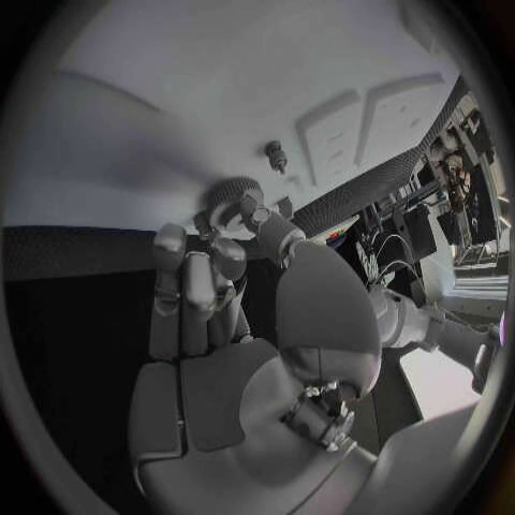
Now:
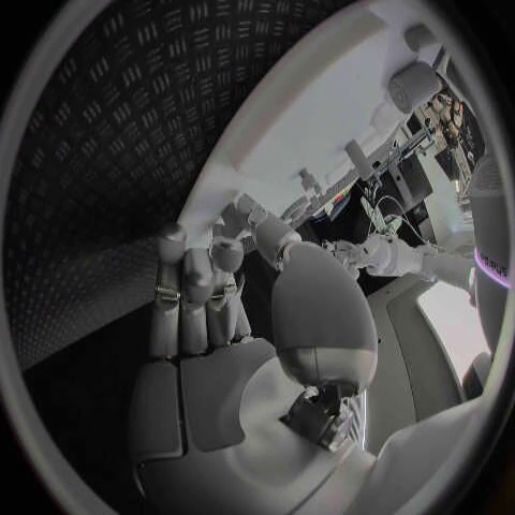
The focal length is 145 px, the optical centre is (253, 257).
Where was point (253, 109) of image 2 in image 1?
out of view
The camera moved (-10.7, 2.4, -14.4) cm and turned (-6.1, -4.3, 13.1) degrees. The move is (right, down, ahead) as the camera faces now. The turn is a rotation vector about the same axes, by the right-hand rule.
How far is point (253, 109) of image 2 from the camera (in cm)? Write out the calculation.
Match in image 1: out of view, so can't triangulate
Depth by eye ~ 5.6 cm
